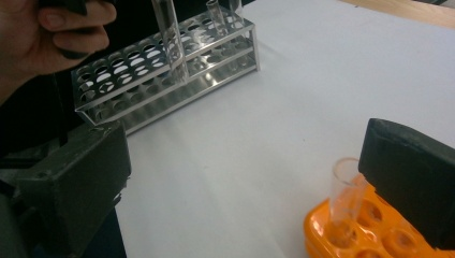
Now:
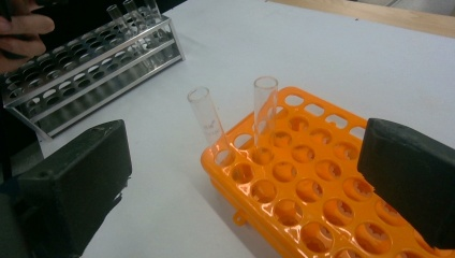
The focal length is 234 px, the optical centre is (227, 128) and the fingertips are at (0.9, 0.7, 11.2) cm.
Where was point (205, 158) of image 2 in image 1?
[308, 222]
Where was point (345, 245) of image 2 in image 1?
out of view
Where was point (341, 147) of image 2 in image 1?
out of view
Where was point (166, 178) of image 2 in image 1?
[241, 224]
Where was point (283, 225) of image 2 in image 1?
out of view
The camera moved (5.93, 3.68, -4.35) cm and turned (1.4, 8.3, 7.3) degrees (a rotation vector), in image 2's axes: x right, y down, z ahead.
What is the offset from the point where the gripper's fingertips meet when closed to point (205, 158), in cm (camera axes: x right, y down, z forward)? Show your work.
Same point in image 1: (308, 222)
Lens distortion: small
Without the rotation = (308, 222) rotated by (-1.4, -8.3, -7.3) degrees = (283, 216)
Disparity in x = 283 − 205 = 78 px
Pixels from centre = 283 − 227 = 56 px
Depth = (focal length × move right − pixels from centre × move ahead) ÷ disparity = (234 × 5.93 − 56 × (-4.35)) ÷ 78 = (1387.62 − (-243.6)) ÷ 78 = 1631.22 ÷ 78 = 20.9 cm
Right of the camera = (x − centre x) × depth ÷ focal length = (205 − 227) × 20.9 ÷ 234 = -2.0 cm
Down from the camera = (y − centre y) × depth ÷ focal length = (158 − 128) × 20.9 ÷ 234 = 2.7 cm
Offset = (right, down, depth) − fingertips = (-2.0, 2.7, 20.9) − (0.9, 0.7, 11.2) = (-2.9, 2.0, 9.7) cm
Would the fingertips close on that exact spot? no
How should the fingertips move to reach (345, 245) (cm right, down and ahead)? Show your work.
Same point in image 1: out of view, so can't triangulate
Estimated depth ≈ 13.7 cm
Right of the camera = (x − centre x) × depth ÷ focal length = (345 − 227) × 13.7 ÷ 234 = 6.9 cm
Down from the camera = (y − centre y) × depth ÷ focal length = (245 − 128) × 13.7 ÷ 234 = 6.8 cm
Offset = (right, down, depth) − fingertips = (6.9, 6.8, 13.7) − (0.9, 0.7, 11.2) = (6.0, 6.1, 2.5) cm
Would the fingertips close on that exact spot? no
